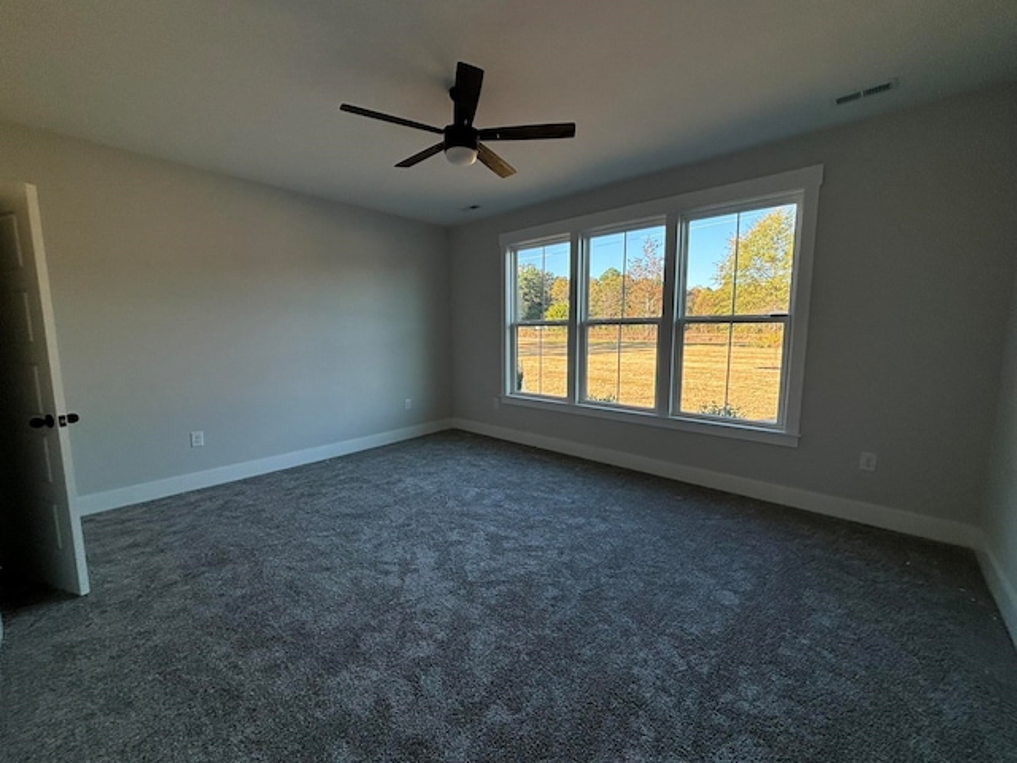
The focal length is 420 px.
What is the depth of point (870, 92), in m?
2.33
